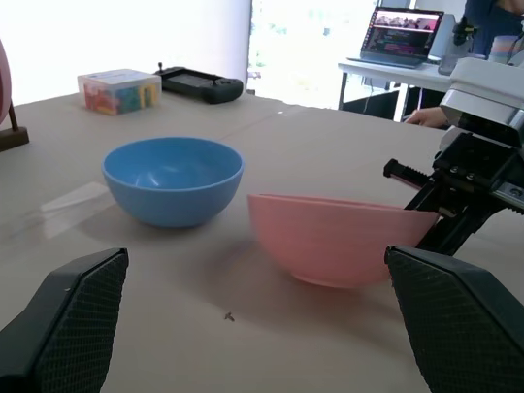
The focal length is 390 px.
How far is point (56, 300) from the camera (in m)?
0.07
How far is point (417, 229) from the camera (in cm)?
22.4
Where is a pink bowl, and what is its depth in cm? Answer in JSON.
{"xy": [329, 242], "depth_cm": 23.2}
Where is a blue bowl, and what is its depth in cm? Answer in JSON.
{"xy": [170, 181], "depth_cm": 39.5}
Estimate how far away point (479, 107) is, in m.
0.22
